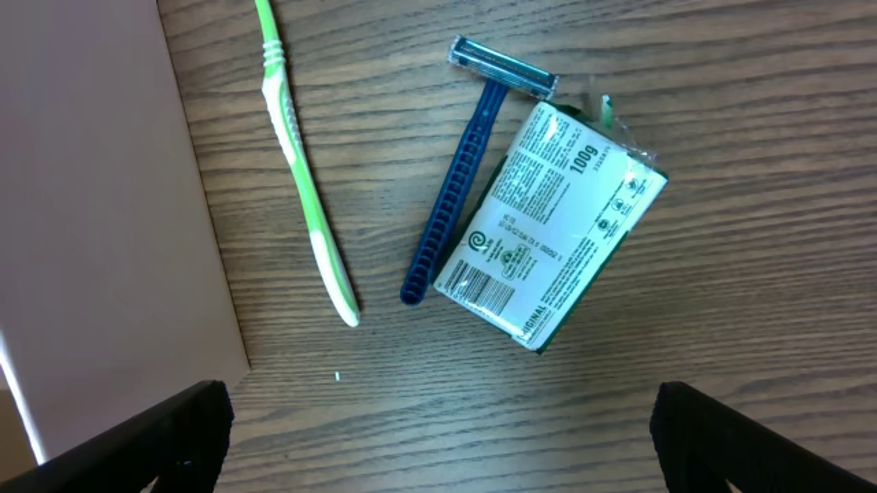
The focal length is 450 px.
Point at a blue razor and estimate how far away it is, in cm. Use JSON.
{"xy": [507, 73], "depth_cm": 17.2}
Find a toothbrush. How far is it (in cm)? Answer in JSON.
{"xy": [276, 84], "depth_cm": 18.9}
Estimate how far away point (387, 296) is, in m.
0.215
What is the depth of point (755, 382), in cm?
20.3
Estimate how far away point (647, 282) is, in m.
0.199
